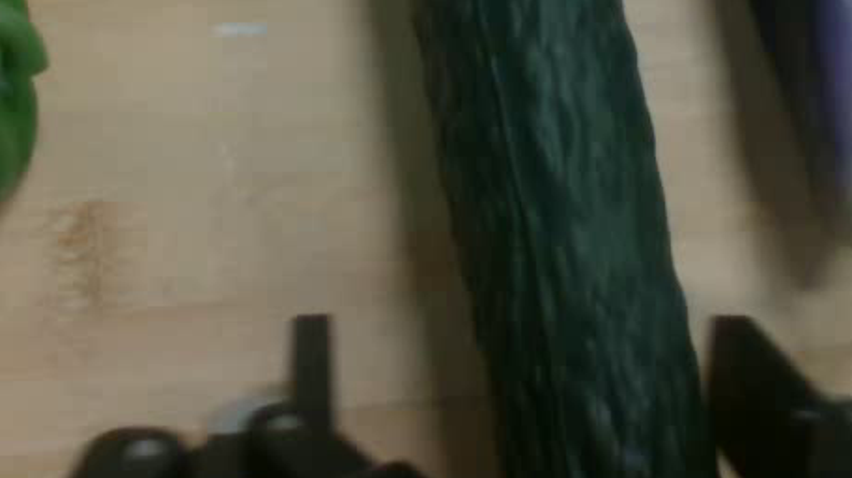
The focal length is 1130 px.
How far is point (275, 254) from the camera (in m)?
0.222
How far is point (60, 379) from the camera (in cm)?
21.6
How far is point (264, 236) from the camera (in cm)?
22.4
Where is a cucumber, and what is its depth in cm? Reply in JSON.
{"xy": [544, 124], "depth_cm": 18.1}
